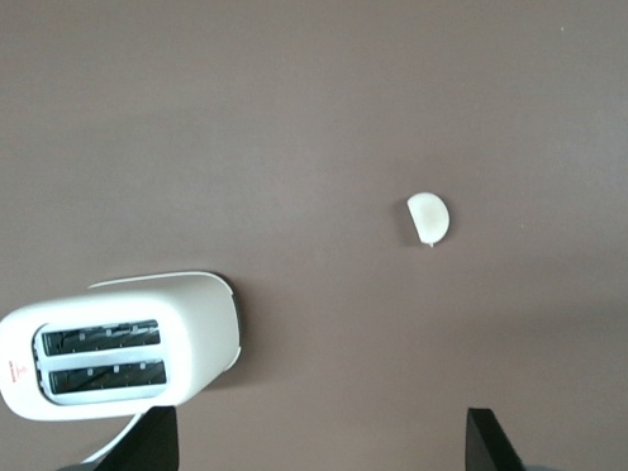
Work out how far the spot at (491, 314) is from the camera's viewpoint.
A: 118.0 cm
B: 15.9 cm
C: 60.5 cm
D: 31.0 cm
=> C: 60.5 cm
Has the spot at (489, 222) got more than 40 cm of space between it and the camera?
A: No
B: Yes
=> B: Yes
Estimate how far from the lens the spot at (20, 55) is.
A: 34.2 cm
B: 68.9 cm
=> B: 68.9 cm
